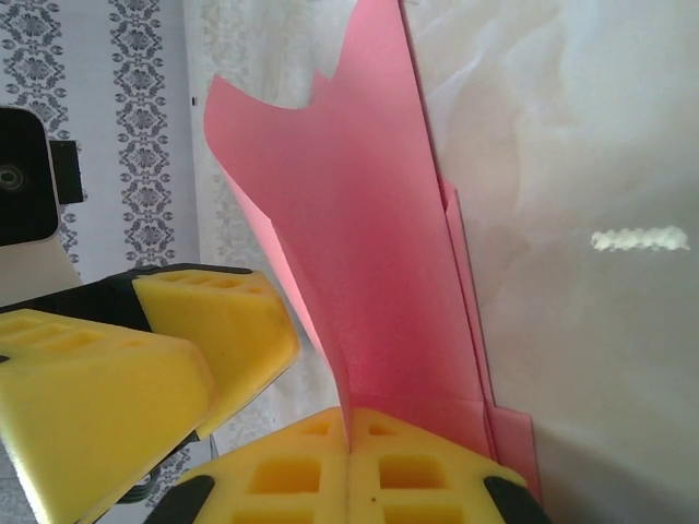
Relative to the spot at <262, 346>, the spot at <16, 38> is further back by 0.45m.
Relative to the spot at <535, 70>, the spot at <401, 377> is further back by 0.04m.
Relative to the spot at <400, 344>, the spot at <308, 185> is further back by 0.02m.
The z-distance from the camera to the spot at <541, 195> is 0.07m.
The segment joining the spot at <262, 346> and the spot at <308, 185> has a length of 0.05m.
